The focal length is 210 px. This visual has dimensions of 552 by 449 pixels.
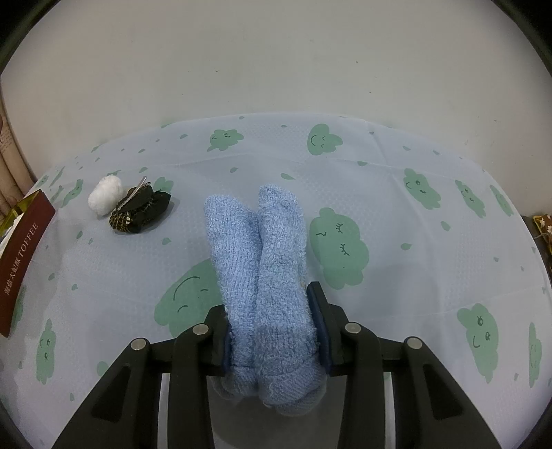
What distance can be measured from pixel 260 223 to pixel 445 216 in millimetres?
179

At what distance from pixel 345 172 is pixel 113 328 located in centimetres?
23.7

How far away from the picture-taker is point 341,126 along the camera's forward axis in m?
0.26

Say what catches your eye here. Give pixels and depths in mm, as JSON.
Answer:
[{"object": "dark hair clip", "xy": [139, 209], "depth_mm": 154}, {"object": "folded blue towel", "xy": [264, 260], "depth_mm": 89}, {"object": "white cotton ball", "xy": [105, 194], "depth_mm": 164}]

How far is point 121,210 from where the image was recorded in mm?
151

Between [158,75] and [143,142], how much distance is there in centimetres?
11.9

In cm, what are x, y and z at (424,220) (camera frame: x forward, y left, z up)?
(15.3, -13.0, 1.2)

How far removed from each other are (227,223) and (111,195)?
16.6 cm

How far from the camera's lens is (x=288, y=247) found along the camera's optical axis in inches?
3.61

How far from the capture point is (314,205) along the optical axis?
16.7 cm

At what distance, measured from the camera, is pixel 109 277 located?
12.9cm

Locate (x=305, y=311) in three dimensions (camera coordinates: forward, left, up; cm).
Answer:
(8.3, -1.2, -3.1)

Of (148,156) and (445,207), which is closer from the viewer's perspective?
(445,207)

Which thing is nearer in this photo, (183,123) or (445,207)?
(445,207)

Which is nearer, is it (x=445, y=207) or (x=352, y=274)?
(x=352, y=274)

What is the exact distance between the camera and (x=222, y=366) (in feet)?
0.20

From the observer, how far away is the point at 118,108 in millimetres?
271

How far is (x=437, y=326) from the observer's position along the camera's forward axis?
0.10 m
